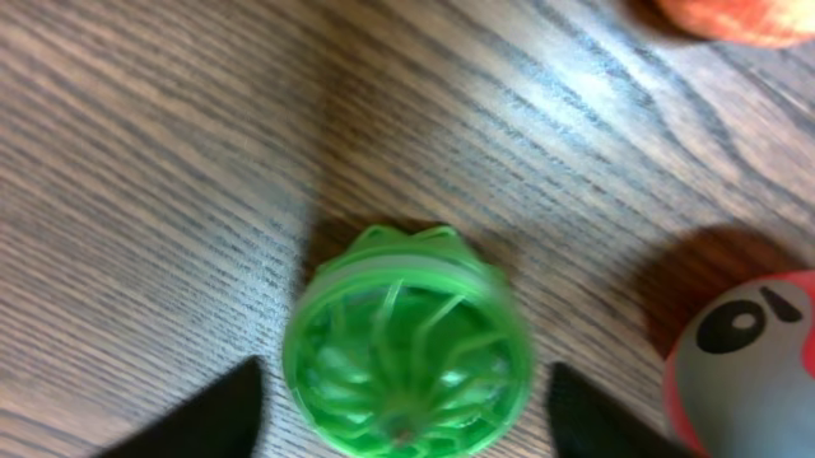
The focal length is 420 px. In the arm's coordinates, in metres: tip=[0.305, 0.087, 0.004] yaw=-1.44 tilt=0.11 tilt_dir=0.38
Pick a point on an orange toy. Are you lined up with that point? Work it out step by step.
Orange toy: pixel (759, 23)
Going straight down, the gripper lands at: (405, 376)
Gap right in the image ≈ 0.054 m
Gap up in the image ≈ 0.073 m
Image right, in the arm's axes = (cos(yaw), sin(yaw)) = (cos(-1.44), sin(-1.44)) = (0.130, -0.991)
Image up, in the arm's axes = (-sin(yaw), cos(yaw)) = (0.991, 0.130)
Move = gap right × image right + gap up × image up = 0.054 × (0.130, -0.991) + 0.073 × (0.991, 0.130) = (0.079, -0.044) m
Goal = tip + move = (0.305, 0.087) + (0.079, -0.044) = (0.384, 0.043) m
Distance to move = √(0.079² + (-0.044)²) = 0.090 m
Lined up (within 0.02 m)? 0.090 ≥ 0.02, so no
